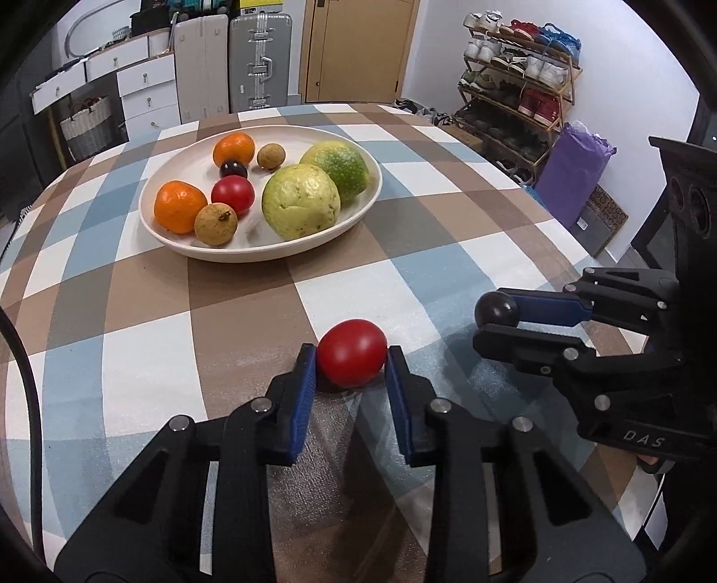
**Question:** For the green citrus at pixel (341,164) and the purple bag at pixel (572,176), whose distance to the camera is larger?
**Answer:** the purple bag

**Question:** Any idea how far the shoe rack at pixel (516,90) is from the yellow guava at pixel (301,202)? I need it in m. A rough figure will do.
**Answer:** 1.98 metres

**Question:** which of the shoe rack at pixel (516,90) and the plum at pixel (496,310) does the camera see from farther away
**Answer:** the shoe rack

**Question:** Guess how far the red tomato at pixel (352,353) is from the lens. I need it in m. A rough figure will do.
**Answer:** 0.12 metres

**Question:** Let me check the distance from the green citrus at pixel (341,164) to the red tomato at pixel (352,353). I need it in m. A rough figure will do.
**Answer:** 0.16 metres

